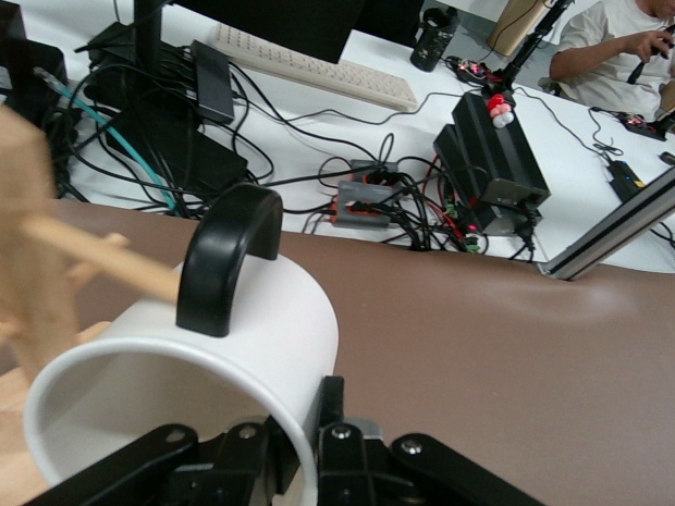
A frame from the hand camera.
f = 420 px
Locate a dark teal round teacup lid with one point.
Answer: No dark teal round teacup lid in view, so I can't say.
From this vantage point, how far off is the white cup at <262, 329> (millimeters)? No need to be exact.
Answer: Approximately 134 mm.
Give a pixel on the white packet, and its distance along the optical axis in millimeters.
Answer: I can't spot any white packet.
